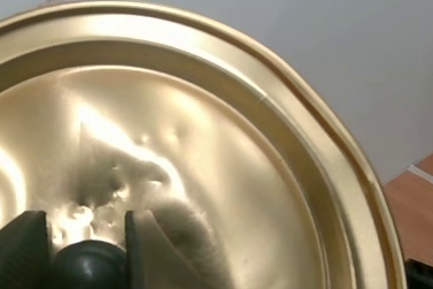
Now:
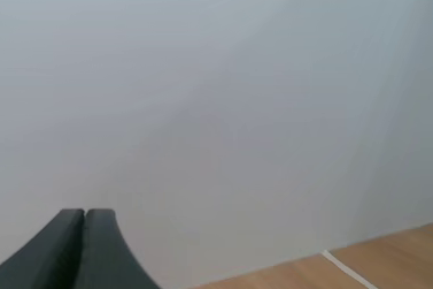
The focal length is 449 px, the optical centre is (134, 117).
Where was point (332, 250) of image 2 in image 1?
[419, 162]
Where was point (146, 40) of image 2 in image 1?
hidden
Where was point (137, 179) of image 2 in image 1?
hidden
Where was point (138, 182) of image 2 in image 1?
hidden
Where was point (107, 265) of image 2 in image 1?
on the gripper
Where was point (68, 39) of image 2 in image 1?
hidden
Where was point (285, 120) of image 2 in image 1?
[351, 60]
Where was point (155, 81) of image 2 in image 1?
hidden
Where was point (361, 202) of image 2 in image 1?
out of view
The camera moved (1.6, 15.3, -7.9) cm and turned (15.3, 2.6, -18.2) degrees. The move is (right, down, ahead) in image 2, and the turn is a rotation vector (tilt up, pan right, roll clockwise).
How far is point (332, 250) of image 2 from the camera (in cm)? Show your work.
Same point in image 1: (419, 162)
Lens distortion: small
With the camera's turn undone = (419, 162) rotated by (-15.3, -2.6, 18.2) degrees = (367, 377)
Shift in y = 377 − 250 = 127 px
Pixels from centre = 377 − 117 = 260 px
Depth = (focal length × move down − pixels from centre × move ahead) ÷ shift = (449 × 15.3 − 260 × (-7.9)) ÷ 127 = (6869.7 − (-2054)) ÷ 127 = 8923.7 ÷ 127 = 70.3 cm
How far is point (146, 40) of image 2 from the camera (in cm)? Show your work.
Same point in image 1: hidden, so can't triangulate
Estimated depth ≈ 53.3 cm
